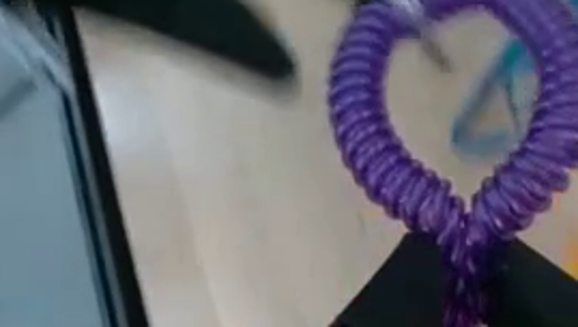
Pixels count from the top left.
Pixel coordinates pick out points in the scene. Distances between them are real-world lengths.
(1) how far away is the spot at (359,278) from the spot at (172,74)
Solution: roughly 18.4 centimetres
(2) Please report the distance between the lens and the spot at (123,252).
Solution: roughly 42.6 centimetres
(3) am i right that the spot at (99,46) is further from camera than the spot at (334,192)
Yes or no?
Solution: yes
(4) What depth does the camera see the spot at (359,278) at?
Solution: roughly 32.5 centimetres
(5) Distance of the spot at (207,207) from the lens?
Solution: roughly 39.3 centimetres
(6) Looking at this photo, what's the depth of the spot at (172,74)?
Solution: roughly 43.4 centimetres
